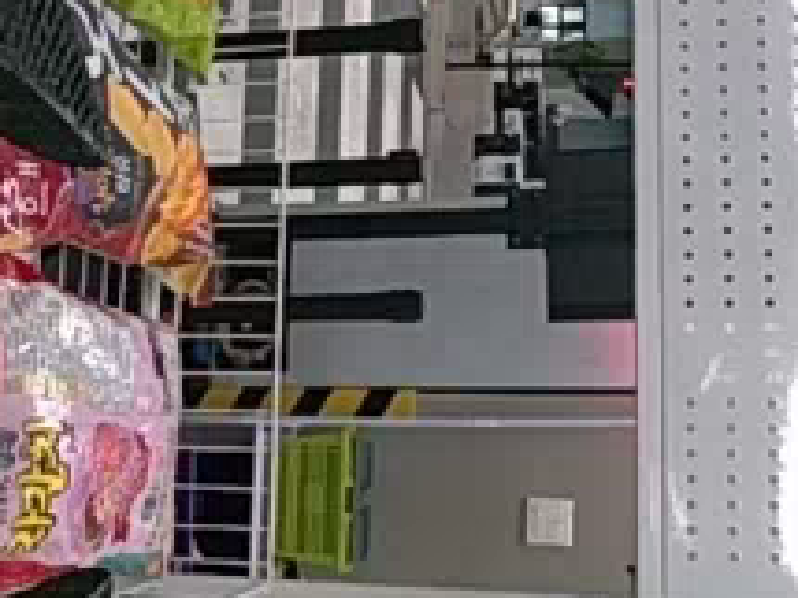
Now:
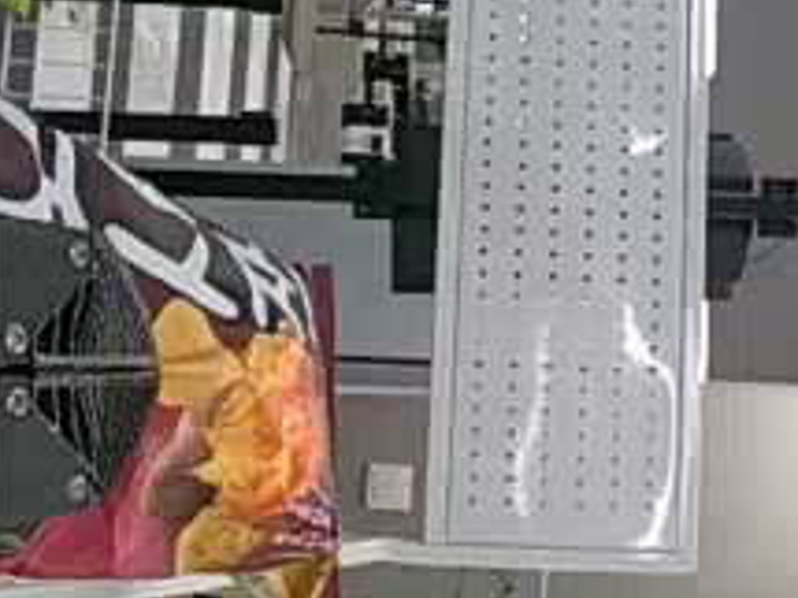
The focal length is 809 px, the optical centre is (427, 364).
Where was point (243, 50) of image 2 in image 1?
[378, 92]
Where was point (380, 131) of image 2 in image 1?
[512, 159]
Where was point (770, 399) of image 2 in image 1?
out of view
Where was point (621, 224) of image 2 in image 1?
out of view
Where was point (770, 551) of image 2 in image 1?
out of view
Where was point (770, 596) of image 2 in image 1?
out of view
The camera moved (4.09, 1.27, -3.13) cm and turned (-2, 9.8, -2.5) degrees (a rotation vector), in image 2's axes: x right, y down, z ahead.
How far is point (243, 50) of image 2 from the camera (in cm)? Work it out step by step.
In image 1: (378, 92)
Lens distortion: small
With the camera's turn undone = (378, 92) rotated by (2, -9.8, 2.5) degrees = (248, 48)
Parallax in x = 248 - 243 = 5 px, too small to triangulate
Depth ~ 500.5 cm
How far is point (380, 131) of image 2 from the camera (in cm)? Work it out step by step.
In image 1: (512, 159)
Lens distortion: small
With the camera's turn undone = (512, 159) rotated by (2, -9.8, 2.5) degrees = (383, 130)
Parallax in x = 383 - 380 = 3 px, too small to triangulate
Depth ~ 959.2 cm
